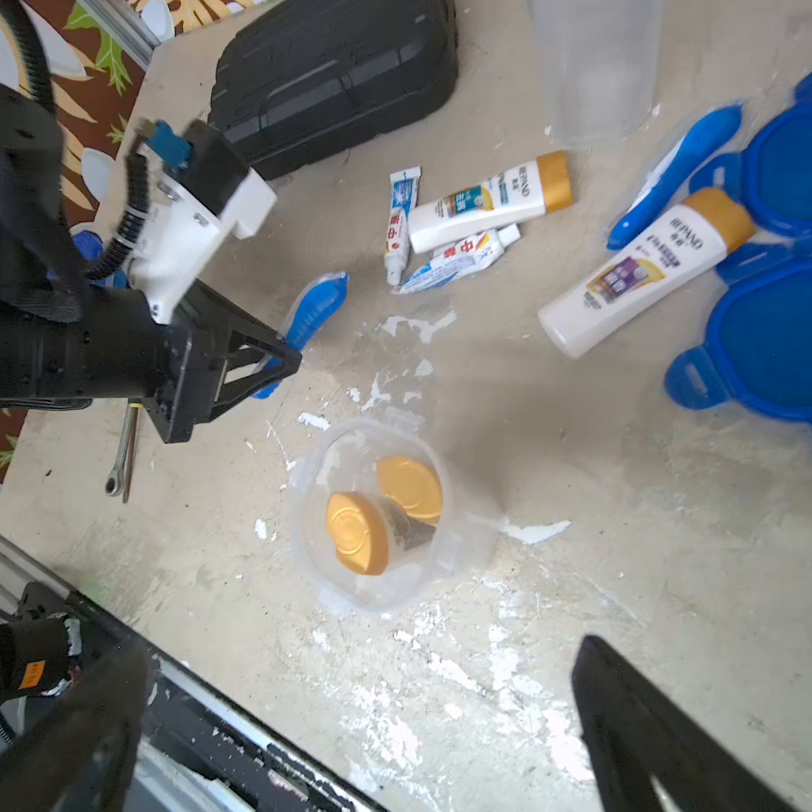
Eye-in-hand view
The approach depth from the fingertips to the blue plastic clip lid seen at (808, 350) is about 171 millimeters.
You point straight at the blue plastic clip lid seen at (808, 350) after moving 242 millimeters right and 2 millimeters up.
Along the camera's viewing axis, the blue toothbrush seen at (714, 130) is 287 millimeters out.
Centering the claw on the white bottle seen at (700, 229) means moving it 200 millimeters right and 54 millimeters up.
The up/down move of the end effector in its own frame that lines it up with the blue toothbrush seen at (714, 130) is 103 millimeters up.
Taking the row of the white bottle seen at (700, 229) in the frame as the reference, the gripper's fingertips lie below it.
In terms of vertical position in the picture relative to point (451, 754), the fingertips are further up.
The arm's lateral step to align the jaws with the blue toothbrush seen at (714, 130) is 223 millimeters right.
